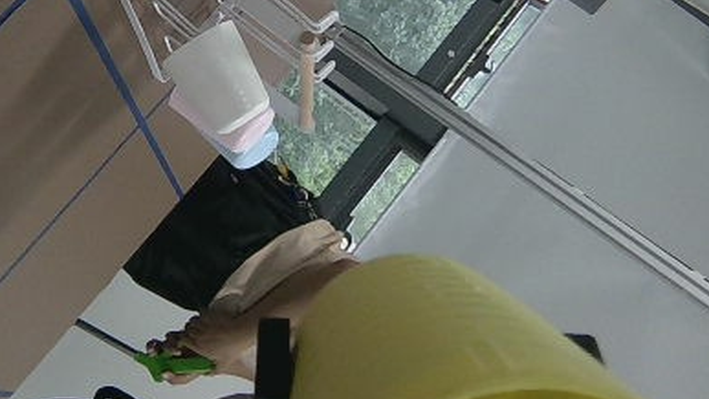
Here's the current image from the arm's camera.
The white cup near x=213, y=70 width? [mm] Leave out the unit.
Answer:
70
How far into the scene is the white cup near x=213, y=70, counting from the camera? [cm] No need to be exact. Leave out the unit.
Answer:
73
